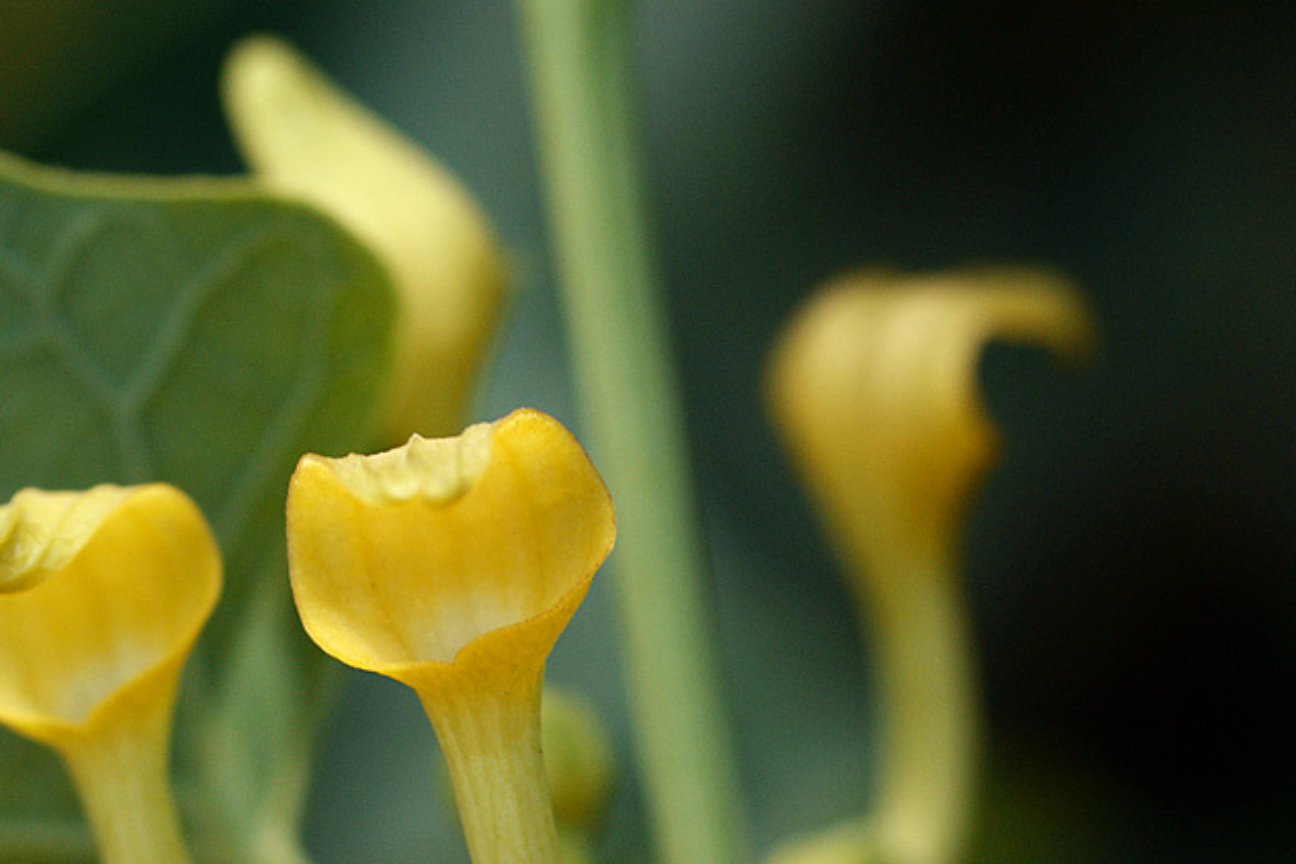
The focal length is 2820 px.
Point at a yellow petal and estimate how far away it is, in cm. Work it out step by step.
Pixel: (383, 220)
Endpoints: (261, 39), (478, 371)
Span in pixels = √((478 − 261)² + (371 − 39)²) = 397 px
Actual span ≈ 1.5 cm
Distance = focal length × actual span / span in pixels = 2820 × 1.5 / 397 = 10.7 cm
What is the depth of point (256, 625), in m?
0.112
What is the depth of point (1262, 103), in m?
0.148
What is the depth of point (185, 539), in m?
0.082
